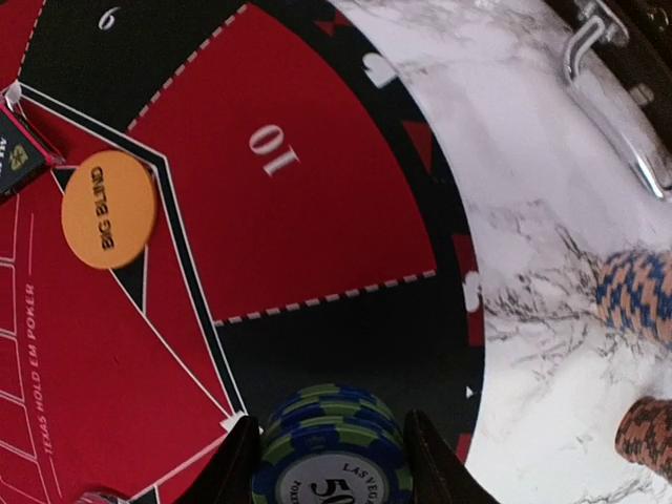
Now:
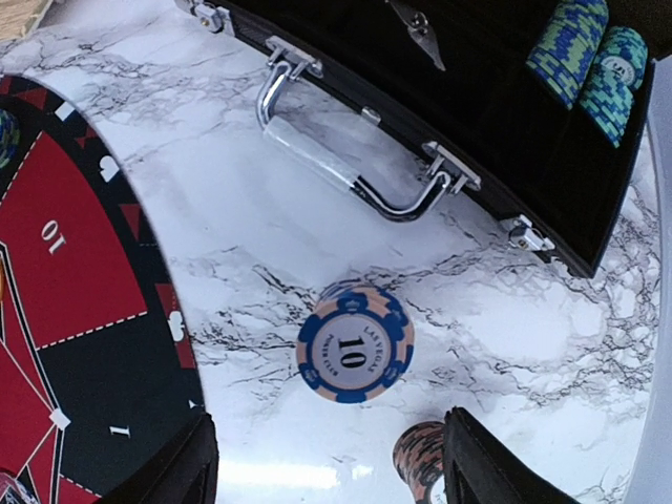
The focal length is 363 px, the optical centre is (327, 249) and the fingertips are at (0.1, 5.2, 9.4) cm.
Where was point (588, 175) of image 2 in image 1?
out of view
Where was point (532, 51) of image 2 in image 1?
out of view
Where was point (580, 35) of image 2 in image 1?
out of view
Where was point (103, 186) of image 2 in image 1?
[372, 91]
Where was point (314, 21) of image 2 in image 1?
out of view
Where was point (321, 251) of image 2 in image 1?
[607, 219]
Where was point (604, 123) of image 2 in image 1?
out of view
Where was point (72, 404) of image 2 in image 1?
[274, 404]
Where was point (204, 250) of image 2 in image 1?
[507, 198]
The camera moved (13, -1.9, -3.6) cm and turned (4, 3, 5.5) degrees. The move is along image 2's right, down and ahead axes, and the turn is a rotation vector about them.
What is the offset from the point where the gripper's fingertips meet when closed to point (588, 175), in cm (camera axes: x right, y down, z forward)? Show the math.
Same point in image 1: out of view, so can't triangulate
Depth ≈ 17.6 cm
Right of the camera ≈ 15.7 cm
Down from the camera ≈ -4.4 cm
From the fingertips = (right, down, depth) − fingertips = (15.7, -4.4, 17.6) − (0.1, 5.2, 9.4) = (15.6, -9.6, 8.2) cm
Between the fingers? no
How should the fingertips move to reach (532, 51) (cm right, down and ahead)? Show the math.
Same point in image 1: out of view, so can't triangulate
Depth ≈ 17.1 cm
Right of the camera ≈ 12.3 cm
Down from the camera ≈ -11.8 cm
From the fingertips = (right, down, depth) − fingertips = (12.3, -11.8, 17.1) − (0.1, 5.2, 9.4) = (12.2, -17.0, 7.7) cm
Between the fingers? no
